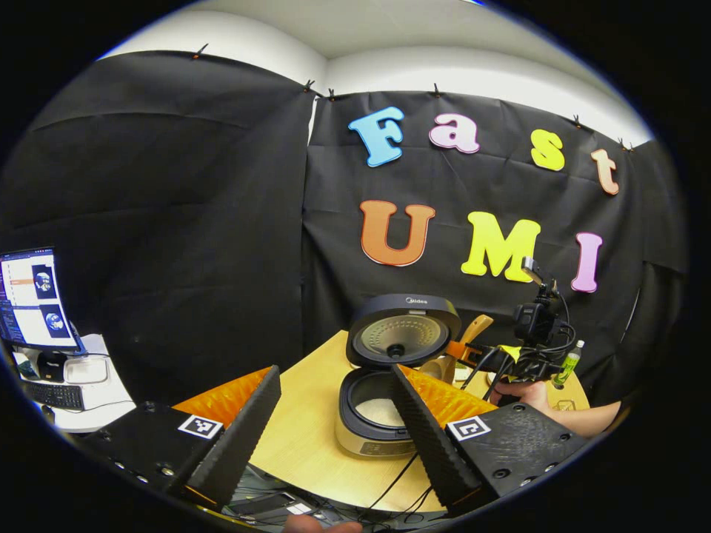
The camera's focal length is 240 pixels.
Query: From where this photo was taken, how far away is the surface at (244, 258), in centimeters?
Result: roughly 82.7 centimeters
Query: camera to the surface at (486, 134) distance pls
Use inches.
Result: roughly 29.5 inches
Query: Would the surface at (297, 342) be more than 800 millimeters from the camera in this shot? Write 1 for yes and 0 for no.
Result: 1
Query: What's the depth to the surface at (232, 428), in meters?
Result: roughly 0.064 meters
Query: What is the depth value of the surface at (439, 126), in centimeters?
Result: roughly 81.1 centimeters
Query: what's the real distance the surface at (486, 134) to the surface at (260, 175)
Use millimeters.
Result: roughly 972 millimeters
